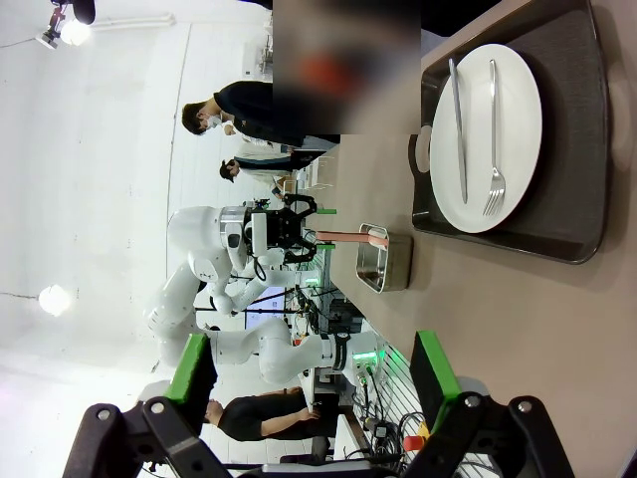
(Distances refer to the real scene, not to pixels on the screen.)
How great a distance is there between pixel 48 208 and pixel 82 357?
195.1 cm

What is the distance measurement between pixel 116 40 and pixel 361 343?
15.772 ft

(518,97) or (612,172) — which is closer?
(612,172)

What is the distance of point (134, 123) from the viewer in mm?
3903

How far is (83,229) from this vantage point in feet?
12.773

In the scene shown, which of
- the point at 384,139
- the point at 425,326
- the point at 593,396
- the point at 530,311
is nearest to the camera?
the point at 593,396

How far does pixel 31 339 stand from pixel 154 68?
3.934 metres

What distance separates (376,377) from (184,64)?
14.322 ft

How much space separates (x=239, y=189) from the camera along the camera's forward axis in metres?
4.314

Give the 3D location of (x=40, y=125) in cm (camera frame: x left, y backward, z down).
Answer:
(365.8, -352.6, -158.0)

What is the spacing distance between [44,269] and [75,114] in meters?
2.064

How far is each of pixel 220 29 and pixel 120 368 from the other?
4.484m

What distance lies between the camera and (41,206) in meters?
3.675

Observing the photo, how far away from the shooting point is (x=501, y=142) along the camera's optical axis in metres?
0.402

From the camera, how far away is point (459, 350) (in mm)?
495

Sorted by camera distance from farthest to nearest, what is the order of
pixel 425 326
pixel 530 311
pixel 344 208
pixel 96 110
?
pixel 96 110
pixel 344 208
pixel 425 326
pixel 530 311

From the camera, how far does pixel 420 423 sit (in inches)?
32.83

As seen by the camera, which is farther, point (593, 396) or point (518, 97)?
point (518, 97)

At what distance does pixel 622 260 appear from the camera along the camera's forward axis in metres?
0.240

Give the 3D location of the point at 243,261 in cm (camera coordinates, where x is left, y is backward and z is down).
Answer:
(15.0, -70.1, 2.9)

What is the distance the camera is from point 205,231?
2.292 ft

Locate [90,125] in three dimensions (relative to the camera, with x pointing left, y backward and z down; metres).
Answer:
(2.904, -3.746, -1.526)

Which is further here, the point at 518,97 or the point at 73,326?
the point at 73,326
